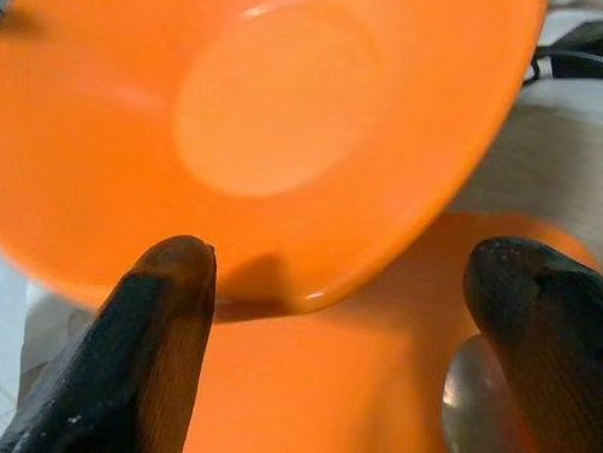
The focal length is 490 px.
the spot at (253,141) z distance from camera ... 176 mm
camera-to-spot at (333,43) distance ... 174 mm
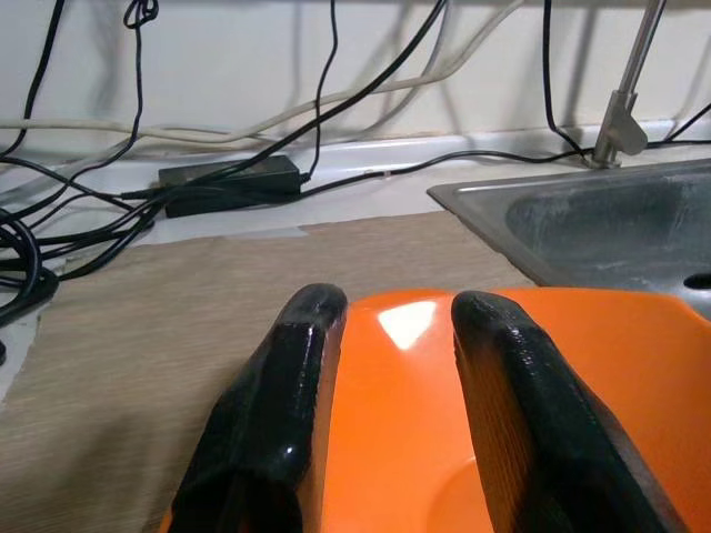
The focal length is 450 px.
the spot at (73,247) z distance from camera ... 346 mm
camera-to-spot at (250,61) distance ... 450 mm
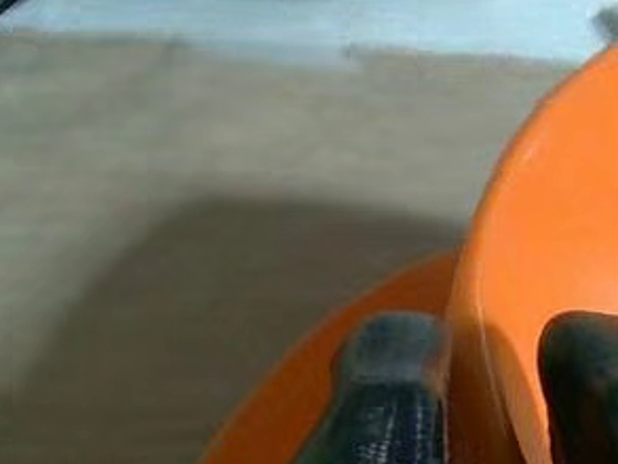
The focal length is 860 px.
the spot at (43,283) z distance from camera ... 253 mm
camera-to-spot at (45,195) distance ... 283 mm
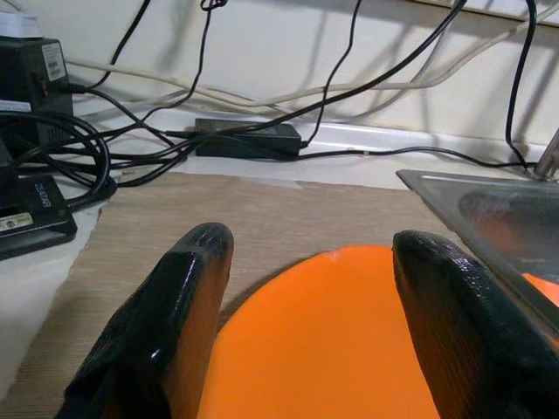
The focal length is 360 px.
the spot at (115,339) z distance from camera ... 61 mm
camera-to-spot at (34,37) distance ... 354 mm
